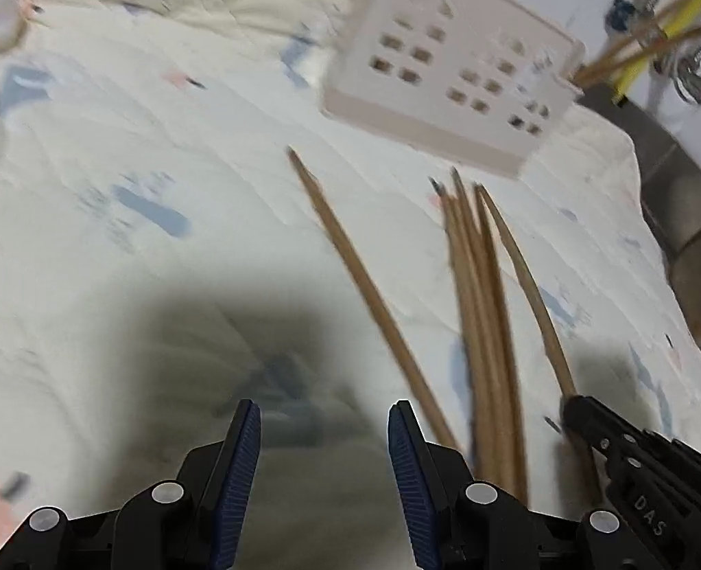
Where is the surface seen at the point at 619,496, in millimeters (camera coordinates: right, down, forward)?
(109, 82, 128)

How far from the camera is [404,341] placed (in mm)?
200

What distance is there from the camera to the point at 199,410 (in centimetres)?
14.6

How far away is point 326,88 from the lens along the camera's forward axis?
304mm

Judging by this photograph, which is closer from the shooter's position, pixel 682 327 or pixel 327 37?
pixel 327 37

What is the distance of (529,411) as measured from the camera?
0.682ft

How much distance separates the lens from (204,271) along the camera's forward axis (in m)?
0.183

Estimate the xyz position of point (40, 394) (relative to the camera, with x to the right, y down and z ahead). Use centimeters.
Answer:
(-11.4, 3.9, 12.2)

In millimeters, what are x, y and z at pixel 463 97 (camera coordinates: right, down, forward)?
(86, -141, 288)

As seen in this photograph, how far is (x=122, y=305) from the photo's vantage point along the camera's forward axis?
157 millimetres

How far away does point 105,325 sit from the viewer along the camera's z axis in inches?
5.87

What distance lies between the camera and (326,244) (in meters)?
0.221

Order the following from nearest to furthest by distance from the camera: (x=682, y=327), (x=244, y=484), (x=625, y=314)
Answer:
(x=244, y=484)
(x=625, y=314)
(x=682, y=327)

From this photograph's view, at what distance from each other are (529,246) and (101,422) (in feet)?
0.971

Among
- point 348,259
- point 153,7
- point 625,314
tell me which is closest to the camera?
point 348,259

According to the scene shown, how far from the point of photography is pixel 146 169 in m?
0.203

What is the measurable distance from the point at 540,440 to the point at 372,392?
10.0cm

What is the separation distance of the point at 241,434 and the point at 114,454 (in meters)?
0.065

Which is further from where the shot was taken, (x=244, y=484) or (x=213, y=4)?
(x=213, y=4)

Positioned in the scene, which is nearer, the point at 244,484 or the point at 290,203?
the point at 244,484

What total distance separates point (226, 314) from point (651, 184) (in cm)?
69.8

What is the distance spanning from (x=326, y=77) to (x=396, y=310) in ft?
0.674

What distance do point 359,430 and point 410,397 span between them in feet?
0.103
